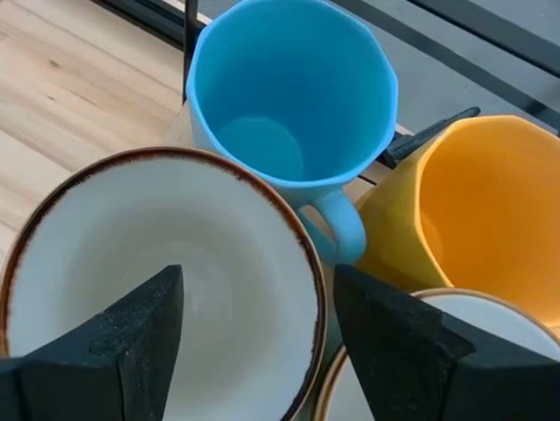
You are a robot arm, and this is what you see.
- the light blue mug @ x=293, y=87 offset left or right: right 2.5 centimetres
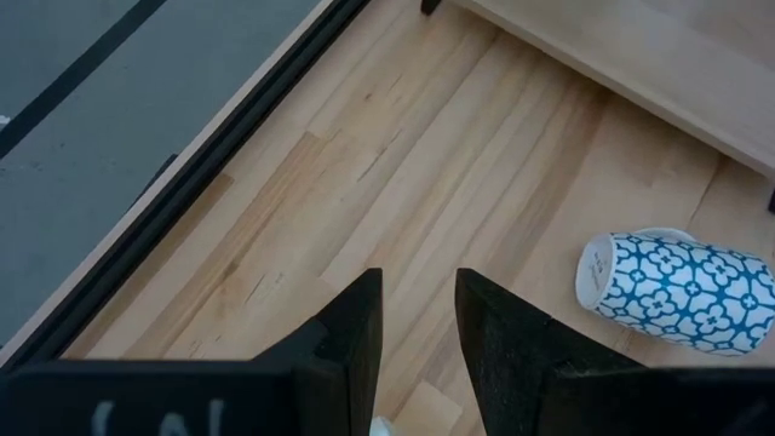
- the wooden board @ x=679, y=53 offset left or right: right 25.7 centimetres
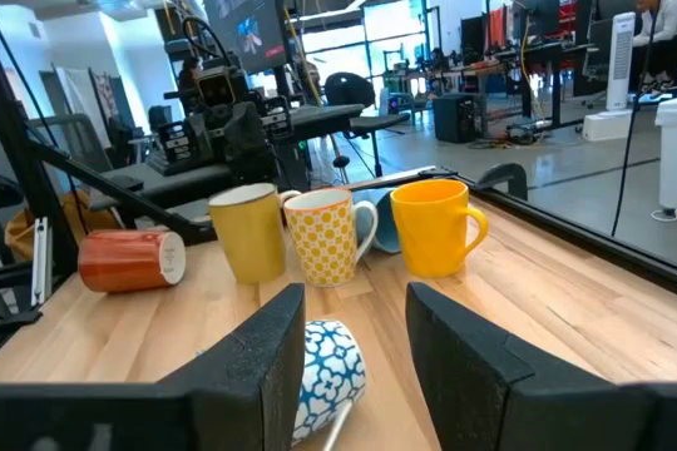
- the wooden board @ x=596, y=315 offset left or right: right 23.8 centimetres
